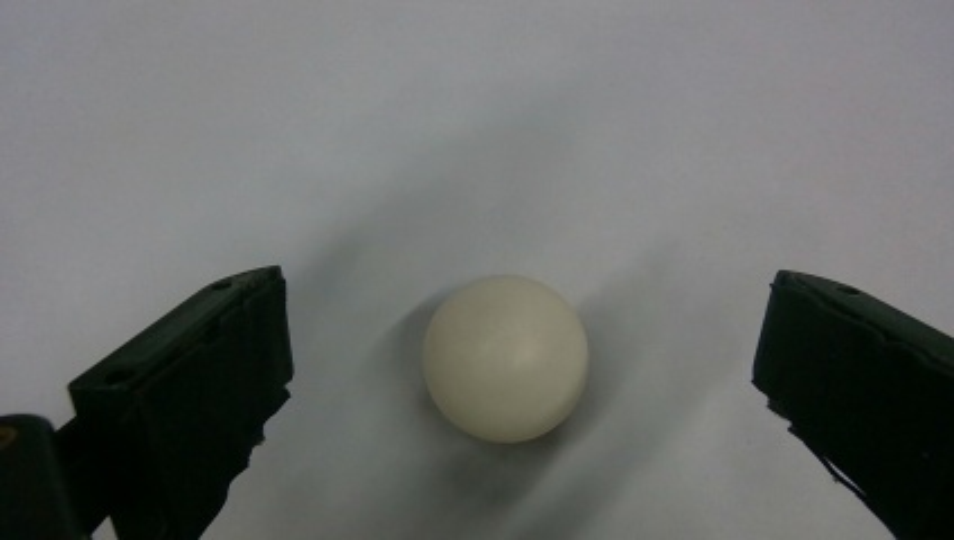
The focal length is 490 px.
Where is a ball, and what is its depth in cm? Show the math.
Location: (505, 338)
Edge pixels: (506, 277), (506, 442)
Span in the image = 442 - 277 = 165 px
True span ≈ 3.9 cm
Depth = focal length · true span / span in the image = 490 · 3.9 / 165 = 11.6 cm
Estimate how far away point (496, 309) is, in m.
0.110
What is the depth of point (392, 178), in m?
0.159
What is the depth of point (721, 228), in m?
0.156
